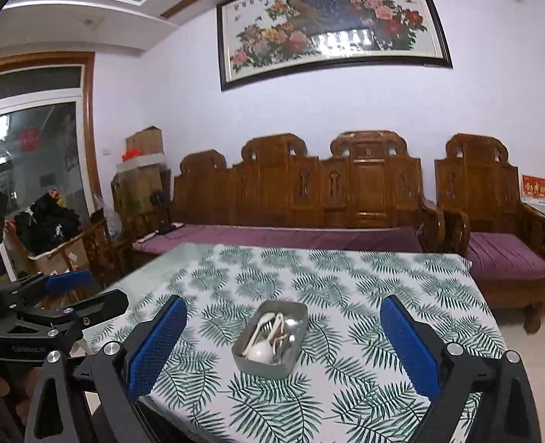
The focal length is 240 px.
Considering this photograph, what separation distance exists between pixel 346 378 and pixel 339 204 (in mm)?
1306

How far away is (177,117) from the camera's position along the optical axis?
2.099 m

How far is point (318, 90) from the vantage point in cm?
152.1

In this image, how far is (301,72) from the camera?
1517 millimetres

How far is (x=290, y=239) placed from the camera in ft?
4.828

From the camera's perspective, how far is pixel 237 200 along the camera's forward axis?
191.6cm

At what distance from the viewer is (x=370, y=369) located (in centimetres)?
39.0

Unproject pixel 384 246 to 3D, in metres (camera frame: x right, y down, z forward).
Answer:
(0.604, 0.134, 1.187)

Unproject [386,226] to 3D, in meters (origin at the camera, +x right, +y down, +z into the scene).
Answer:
(0.742, 0.029, 1.436)

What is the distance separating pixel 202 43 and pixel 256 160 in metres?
1.349

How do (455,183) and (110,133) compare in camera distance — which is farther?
(110,133)

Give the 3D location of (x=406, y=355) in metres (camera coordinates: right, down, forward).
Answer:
(0.058, 0.058, 0.080)

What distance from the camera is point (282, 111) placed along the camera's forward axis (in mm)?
1673

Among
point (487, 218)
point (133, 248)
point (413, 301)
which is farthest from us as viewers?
point (133, 248)

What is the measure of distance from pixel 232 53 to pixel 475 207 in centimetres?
220.8

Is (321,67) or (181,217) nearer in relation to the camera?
(321,67)

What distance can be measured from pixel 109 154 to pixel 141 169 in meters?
0.533

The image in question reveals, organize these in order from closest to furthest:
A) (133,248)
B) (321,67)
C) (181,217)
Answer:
1. (321,67)
2. (133,248)
3. (181,217)

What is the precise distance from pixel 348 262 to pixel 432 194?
1002 millimetres

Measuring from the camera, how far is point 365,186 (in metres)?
1.498

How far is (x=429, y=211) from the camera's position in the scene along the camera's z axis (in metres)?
1.011

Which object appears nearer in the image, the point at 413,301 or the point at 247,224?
the point at 413,301

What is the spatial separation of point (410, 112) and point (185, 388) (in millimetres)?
1796
